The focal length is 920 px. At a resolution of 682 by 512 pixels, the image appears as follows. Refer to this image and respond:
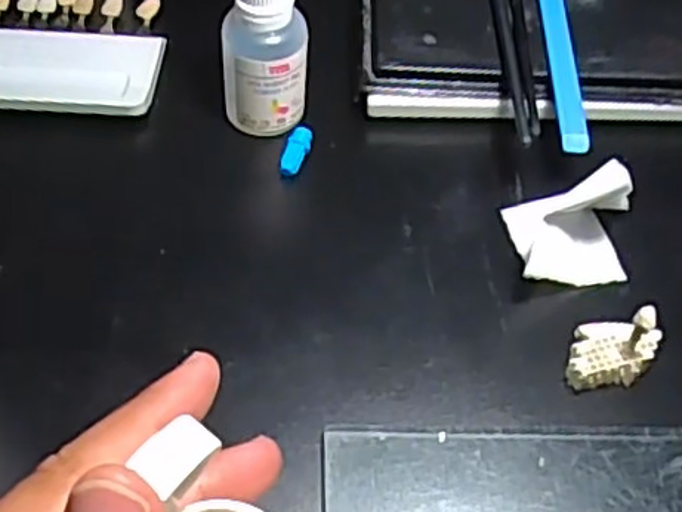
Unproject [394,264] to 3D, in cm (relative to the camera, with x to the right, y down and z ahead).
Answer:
(1.8, 0.3, 31.4)

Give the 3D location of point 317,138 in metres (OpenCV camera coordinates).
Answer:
(-0.009, -0.045, 0.351)

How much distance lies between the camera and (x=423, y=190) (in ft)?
1.10

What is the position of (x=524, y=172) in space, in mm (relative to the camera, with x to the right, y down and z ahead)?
(68, -31, 343)

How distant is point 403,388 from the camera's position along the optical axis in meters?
0.28

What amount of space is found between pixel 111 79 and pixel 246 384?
14.3 centimetres

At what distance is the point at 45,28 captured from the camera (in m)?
0.38

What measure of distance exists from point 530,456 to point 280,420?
0.240 ft

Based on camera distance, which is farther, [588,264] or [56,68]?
[56,68]

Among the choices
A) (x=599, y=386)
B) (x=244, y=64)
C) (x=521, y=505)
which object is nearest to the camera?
(x=521, y=505)

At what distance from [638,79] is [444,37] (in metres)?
0.07

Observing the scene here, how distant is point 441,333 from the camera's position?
0.973ft

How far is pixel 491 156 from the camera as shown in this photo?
0.35 metres

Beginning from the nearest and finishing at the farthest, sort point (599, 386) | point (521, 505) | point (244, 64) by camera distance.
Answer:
point (521, 505), point (599, 386), point (244, 64)

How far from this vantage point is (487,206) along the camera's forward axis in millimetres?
331

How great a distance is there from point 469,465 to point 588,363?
0.05 m

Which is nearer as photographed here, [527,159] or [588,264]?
[588,264]

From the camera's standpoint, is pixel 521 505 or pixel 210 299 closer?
pixel 521 505

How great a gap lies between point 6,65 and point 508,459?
9.42 inches

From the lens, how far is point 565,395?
0.928 ft

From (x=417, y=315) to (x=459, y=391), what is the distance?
31 millimetres

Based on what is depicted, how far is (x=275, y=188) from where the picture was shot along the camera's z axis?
33.2 centimetres

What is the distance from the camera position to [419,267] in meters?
0.31
